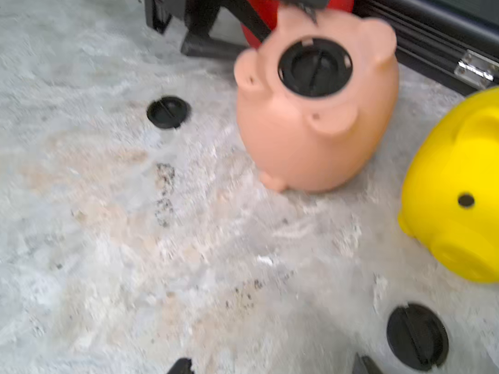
Does the loose black plug surpass 2 cm in width? Write 1 for yes and 0 for no. 1
